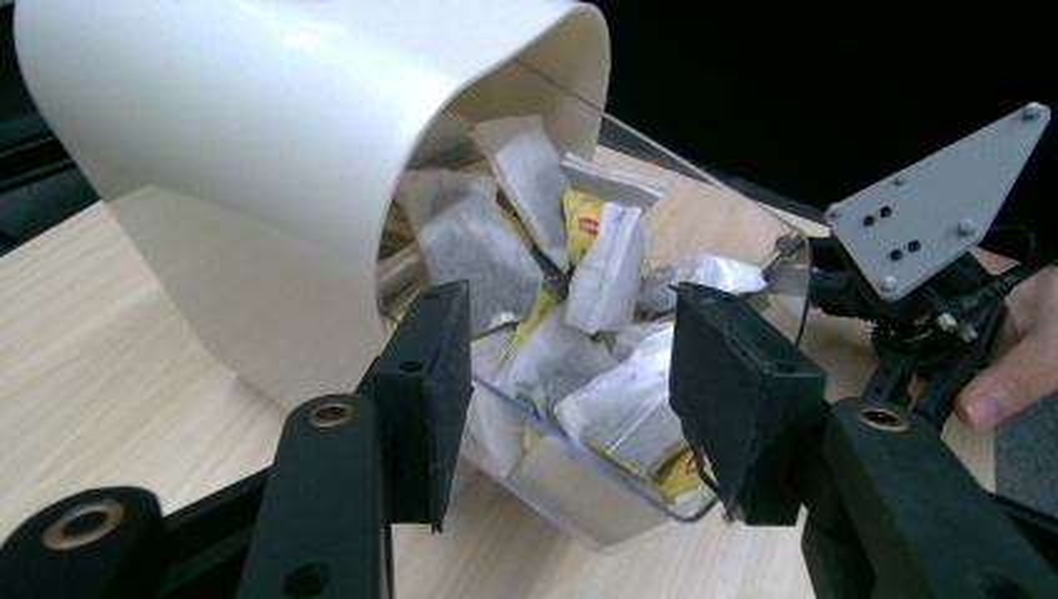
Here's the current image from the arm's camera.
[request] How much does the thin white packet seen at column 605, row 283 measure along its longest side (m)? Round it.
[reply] 0.04
